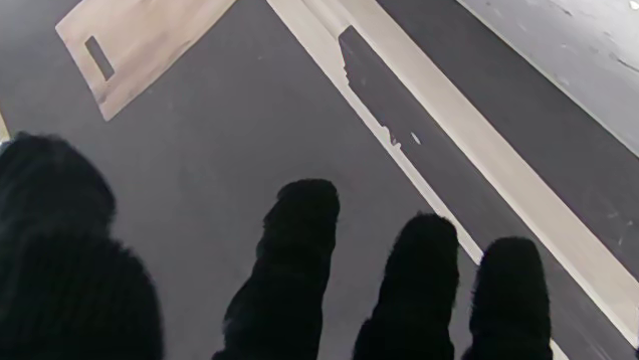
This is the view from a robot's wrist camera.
The camera sees point (391,27) at a depth of 59.5 centimeters.
The range from the camera to point (111,37) is 74.4 centimeters.
The camera sees point (418,138) at a depth of 56.3 centimeters.
From the lens, point (112,11) is about 75.8 centimeters away.
From the viewpoint of this photo, point (172,171) is 65.1 centimeters away.
